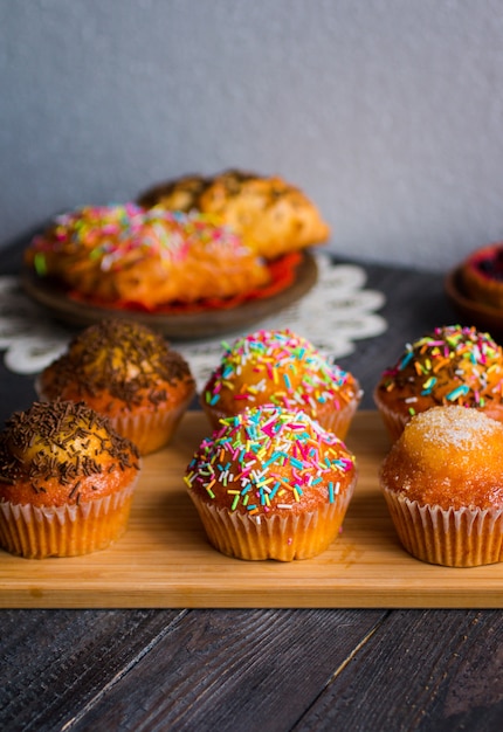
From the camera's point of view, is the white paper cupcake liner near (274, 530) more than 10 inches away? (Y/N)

Y

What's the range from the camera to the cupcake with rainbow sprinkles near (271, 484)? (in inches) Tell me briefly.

26.1 inches or so.

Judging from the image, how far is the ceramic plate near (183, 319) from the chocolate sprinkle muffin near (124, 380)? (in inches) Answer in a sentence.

They're about 7.6 inches apart.

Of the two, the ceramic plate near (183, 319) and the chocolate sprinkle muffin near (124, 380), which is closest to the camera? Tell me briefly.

Should be the chocolate sprinkle muffin.

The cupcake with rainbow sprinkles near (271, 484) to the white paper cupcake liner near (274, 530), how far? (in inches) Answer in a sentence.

It comes to 0.8 inches.

